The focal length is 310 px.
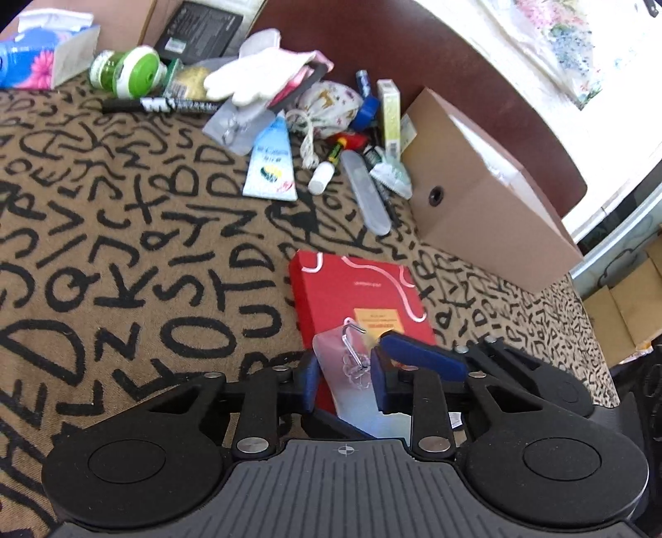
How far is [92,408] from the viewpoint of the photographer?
3.87 inches

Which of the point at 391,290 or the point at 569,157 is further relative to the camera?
the point at 569,157

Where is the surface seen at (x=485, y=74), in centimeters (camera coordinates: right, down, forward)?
(25.2, -36.5, 41.3)

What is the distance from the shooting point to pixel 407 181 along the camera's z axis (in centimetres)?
38.4

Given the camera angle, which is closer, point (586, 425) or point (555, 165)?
point (586, 425)

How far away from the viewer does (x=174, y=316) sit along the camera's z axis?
5.98 inches

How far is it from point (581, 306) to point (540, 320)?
0.44 metres

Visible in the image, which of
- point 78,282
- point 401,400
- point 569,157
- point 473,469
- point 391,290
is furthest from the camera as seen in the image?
point 569,157

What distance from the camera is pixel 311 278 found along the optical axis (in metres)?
0.20

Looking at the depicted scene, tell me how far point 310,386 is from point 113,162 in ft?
0.74

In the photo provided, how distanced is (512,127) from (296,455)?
65.7 centimetres

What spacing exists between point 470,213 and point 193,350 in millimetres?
305

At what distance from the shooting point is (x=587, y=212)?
764mm

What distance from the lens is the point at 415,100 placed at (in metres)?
0.45

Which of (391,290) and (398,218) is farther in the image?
(398,218)

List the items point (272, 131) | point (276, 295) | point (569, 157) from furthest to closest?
point (569, 157), point (272, 131), point (276, 295)

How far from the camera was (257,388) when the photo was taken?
0.09 metres

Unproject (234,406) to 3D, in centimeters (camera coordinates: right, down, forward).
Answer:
(-3.4, 4.0, 8.8)

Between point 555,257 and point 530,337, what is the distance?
5.18 inches

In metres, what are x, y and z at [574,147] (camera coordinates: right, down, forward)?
(0.591, -0.342, 0.566)

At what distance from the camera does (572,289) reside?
0.72 meters

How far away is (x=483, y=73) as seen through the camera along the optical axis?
411 mm

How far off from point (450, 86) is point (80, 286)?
0.57m
